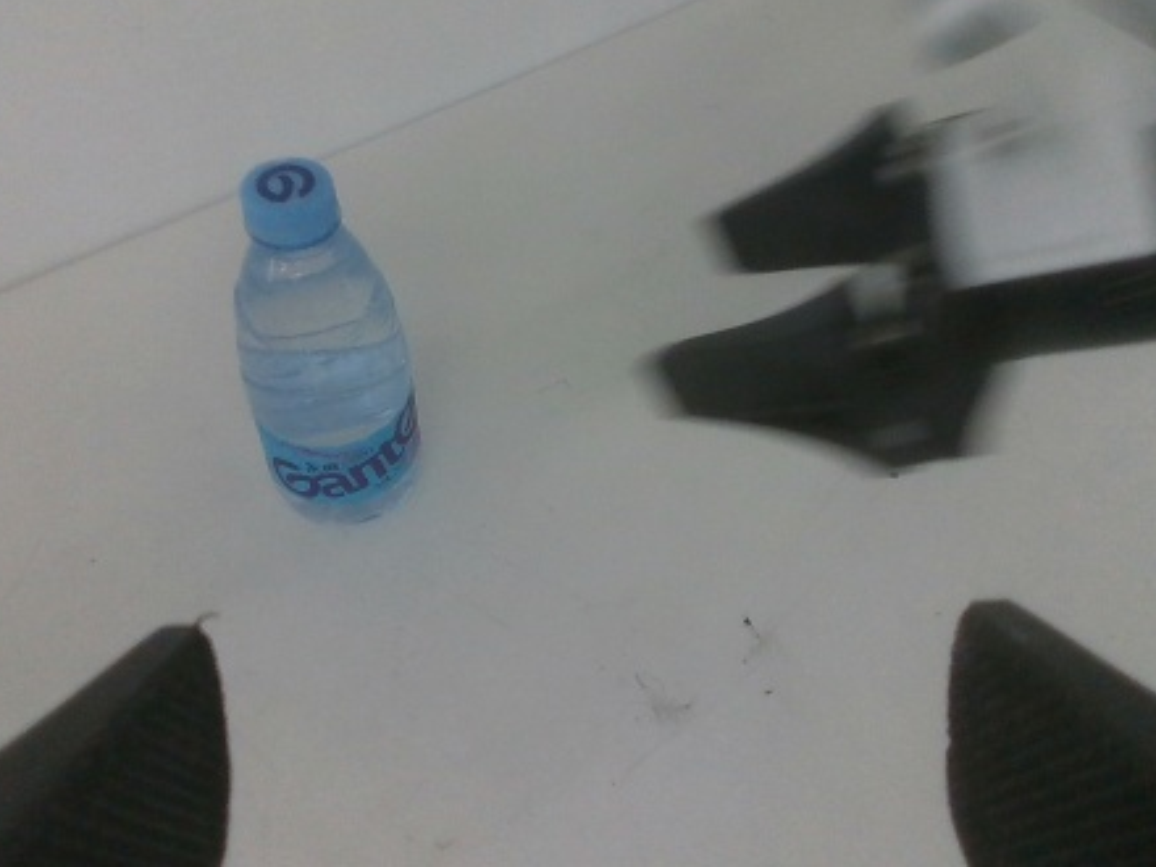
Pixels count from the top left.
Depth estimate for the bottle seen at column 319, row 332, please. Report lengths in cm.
around 42.7 centimetres
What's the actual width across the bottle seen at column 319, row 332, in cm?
around 6.0 centimetres
